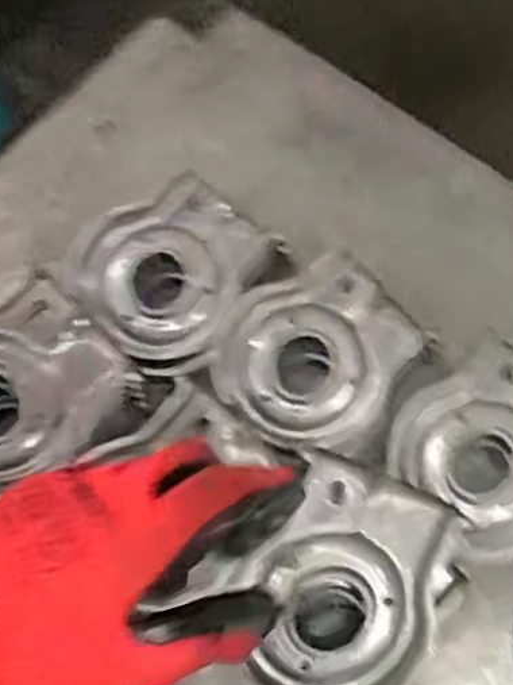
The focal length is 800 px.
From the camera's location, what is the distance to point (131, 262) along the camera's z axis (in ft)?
1.815

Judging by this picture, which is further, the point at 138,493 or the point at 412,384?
the point at 412,384

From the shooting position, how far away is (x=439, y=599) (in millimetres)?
425

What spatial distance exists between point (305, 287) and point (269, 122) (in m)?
0.162

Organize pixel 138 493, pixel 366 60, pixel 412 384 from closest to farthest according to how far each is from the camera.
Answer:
pixel 138 493
pixel 412 384
pixel 366 60

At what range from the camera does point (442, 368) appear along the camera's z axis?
1.587 ft

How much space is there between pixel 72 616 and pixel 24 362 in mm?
256

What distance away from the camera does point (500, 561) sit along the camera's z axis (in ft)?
1.451

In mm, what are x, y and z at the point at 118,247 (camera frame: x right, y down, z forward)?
(-88, -60, 548)

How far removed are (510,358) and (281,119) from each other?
0.815 ft

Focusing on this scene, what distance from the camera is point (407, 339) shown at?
491mm

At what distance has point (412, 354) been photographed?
0.490 m

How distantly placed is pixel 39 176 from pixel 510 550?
0.439 metres

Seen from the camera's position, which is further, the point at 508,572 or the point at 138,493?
the point at 508,572

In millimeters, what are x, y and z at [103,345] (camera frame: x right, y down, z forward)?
(-91, 3, 507)

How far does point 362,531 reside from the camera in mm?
404

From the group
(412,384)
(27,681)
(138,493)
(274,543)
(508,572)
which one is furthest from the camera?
(412,384)

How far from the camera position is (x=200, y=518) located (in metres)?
0.283

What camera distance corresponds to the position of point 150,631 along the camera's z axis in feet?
0.927

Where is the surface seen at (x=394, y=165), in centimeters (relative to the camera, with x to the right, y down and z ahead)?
(10.1, -12.6, 57.8)

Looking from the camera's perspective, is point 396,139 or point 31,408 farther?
point 396,139

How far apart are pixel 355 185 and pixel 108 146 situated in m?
0.194
